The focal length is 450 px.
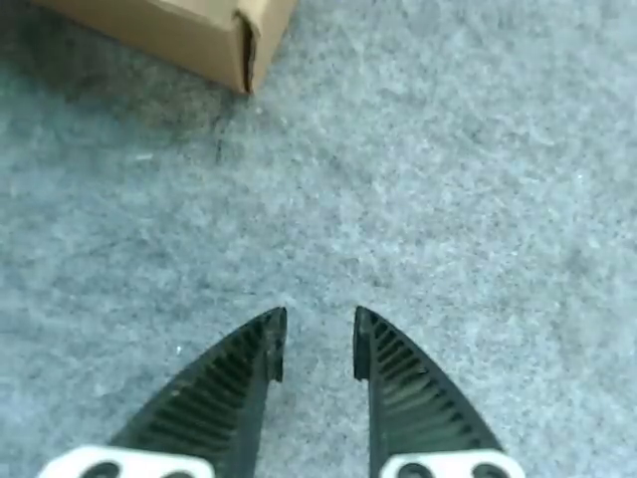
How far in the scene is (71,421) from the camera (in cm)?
12.1

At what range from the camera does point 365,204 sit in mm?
139

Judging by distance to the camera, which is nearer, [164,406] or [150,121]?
[164,406]

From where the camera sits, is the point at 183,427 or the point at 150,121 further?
the point at 150,121

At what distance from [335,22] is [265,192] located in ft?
0.20

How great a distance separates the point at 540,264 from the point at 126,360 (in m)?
0.13

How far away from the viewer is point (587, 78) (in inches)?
6.13

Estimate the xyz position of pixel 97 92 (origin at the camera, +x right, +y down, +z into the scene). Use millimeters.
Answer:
(-68, -43, 132)

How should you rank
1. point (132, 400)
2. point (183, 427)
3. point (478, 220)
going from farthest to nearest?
point (478, 220) → point (132, 400) → point (183, 427)

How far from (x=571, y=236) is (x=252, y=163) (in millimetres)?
106

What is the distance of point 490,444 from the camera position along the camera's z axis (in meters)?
0.08

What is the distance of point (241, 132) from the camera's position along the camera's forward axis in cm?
13.6

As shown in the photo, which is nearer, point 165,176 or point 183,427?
point 183,427

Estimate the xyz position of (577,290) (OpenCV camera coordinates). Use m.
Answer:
(0.081, 0.017, 0.147)

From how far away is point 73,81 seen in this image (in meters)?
0.13

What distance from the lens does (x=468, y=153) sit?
0.15 meters

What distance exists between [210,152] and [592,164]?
12.6 cm

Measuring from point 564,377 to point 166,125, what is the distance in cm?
14.6

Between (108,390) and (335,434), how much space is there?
2.55 inches

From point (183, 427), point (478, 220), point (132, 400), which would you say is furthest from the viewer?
point (478, 220)

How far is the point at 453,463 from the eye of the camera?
0.08 meters

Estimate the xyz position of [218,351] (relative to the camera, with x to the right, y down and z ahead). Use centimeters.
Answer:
(-2.5, 2.5, 10.1)

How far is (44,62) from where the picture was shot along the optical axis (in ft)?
0.43
